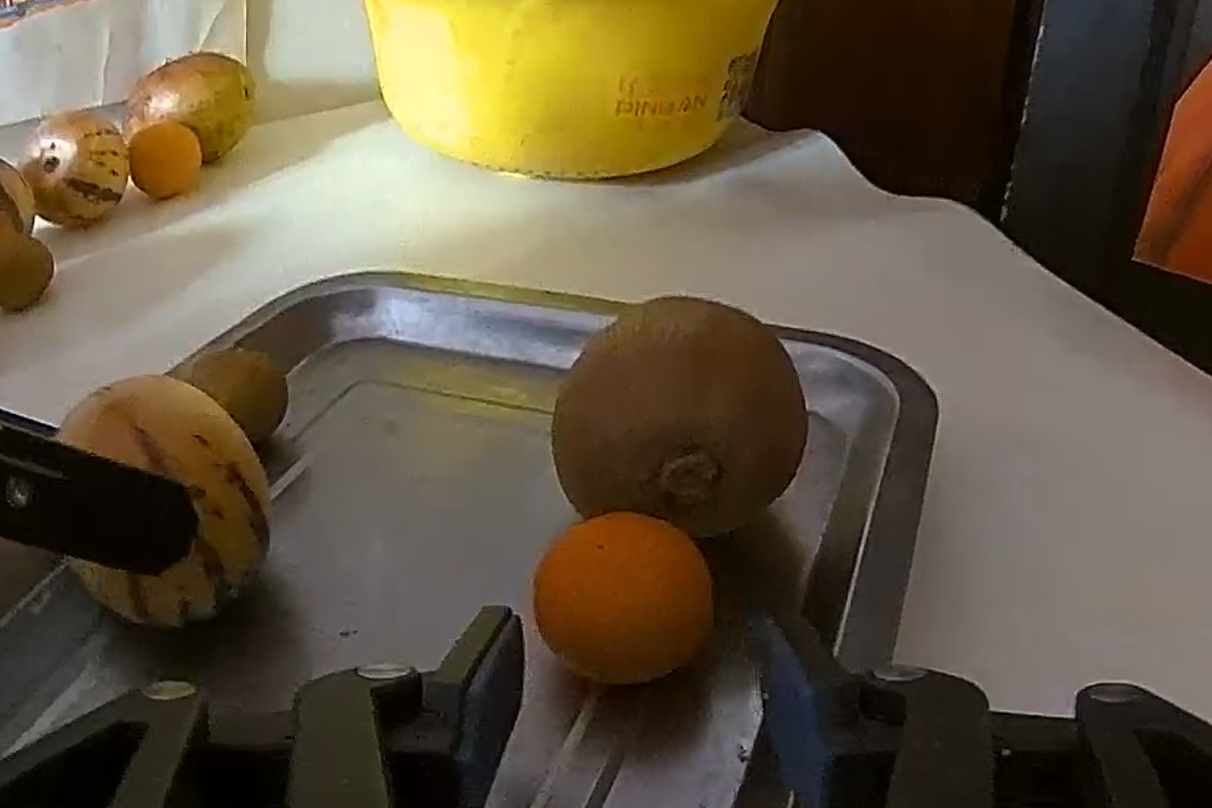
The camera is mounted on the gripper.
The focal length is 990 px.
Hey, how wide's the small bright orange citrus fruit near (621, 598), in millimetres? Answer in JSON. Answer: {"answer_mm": 33}
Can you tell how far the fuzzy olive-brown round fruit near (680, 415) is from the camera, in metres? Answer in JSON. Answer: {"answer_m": 0.193}
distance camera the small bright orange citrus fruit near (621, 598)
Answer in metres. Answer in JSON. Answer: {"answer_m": 0.171}
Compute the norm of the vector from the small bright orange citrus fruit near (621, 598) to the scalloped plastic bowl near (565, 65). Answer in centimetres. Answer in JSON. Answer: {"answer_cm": 24.6}
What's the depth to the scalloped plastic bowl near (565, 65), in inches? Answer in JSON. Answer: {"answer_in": 14.1}
